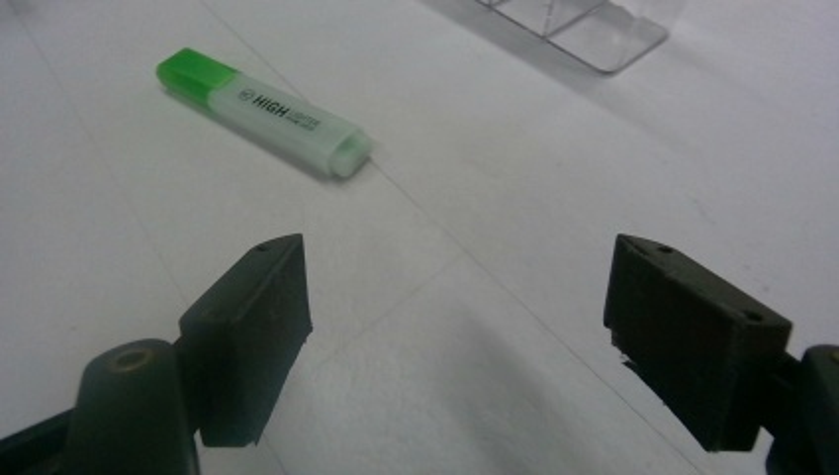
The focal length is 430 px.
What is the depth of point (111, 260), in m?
0.17
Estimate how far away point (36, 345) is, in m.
0.15
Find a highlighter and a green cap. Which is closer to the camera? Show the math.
Highlighter: at (313, 137), depth ≈ 17.8 cm
Green cap: at (192, 74), depth ≈ 20.2 cm
Comparison: 17.8 < 20.2
Closer to the camera: highlighter
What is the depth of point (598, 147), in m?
0.19
